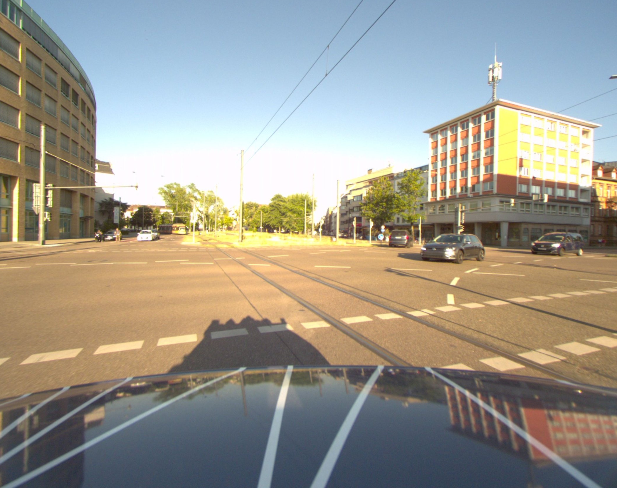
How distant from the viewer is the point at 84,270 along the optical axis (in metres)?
10.1

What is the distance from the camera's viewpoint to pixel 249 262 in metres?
13.5

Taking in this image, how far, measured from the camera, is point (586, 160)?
53.7 metres

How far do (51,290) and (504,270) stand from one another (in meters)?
16.3

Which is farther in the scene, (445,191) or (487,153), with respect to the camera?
(445,191)

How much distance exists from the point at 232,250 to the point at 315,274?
11.8 meters

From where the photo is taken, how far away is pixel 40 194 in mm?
24203

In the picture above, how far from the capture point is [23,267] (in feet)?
34.6

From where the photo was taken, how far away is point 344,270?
38.3 feet

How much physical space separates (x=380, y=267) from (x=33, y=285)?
1237 cm

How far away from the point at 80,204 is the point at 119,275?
4272 centimetres

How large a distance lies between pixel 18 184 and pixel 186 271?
30.6m

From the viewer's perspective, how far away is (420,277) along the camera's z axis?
1002 cm

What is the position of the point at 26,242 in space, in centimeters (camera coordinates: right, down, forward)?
(-2891, -11, 2538)

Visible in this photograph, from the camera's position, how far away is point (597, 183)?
5454 centimetres

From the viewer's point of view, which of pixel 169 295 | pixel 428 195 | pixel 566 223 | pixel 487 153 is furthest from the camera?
pixel 428 195

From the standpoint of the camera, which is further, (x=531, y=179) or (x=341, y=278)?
(x=531, y=179)

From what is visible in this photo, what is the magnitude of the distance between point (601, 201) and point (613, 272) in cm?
6006

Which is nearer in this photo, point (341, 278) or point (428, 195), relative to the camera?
point (341, 278)

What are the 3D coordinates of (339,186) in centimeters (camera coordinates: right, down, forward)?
(329, -650, 3019)

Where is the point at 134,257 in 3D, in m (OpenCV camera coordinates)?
(-10.10, 0.78, 14.76)

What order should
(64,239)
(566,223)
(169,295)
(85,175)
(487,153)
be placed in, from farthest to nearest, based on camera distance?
(566,223) → (487,153) → (85,175) → (64,239) → (169,295)

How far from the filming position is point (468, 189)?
174ft
